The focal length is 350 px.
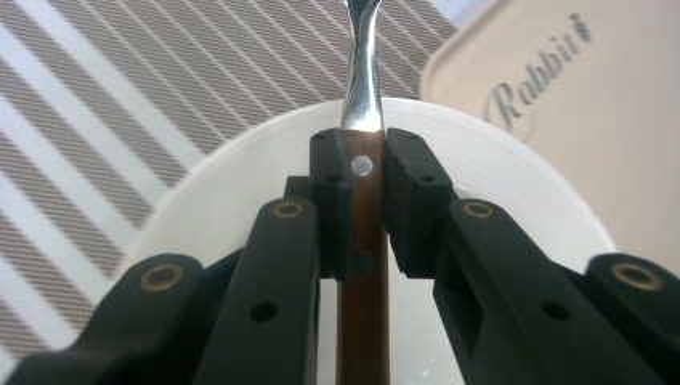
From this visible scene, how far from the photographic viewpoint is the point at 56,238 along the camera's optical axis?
15.1 cm

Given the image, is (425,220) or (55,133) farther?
(55,133)

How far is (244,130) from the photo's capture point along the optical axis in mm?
173

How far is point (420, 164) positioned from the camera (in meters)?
0.090

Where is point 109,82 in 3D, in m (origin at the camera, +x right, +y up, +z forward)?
(-0.112, 0.054, 0.168)

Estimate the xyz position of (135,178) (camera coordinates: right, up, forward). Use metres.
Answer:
(-0.095, 0.007, 0.161)

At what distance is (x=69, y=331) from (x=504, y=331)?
17.0cm

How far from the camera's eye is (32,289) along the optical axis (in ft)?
0.479

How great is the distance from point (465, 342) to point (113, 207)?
0.514 feet

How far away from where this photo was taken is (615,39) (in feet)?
0.689

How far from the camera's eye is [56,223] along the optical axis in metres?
0.152

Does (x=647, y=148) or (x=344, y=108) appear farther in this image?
(x=647, y=148)

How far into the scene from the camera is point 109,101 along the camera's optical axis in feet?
0.546

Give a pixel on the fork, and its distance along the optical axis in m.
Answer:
[363,199], 0.101 m

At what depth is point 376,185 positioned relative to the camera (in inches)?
4.05

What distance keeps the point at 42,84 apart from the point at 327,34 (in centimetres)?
14.1

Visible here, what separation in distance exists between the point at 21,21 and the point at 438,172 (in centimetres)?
21.1

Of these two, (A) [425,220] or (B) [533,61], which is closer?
(A) [425,220]
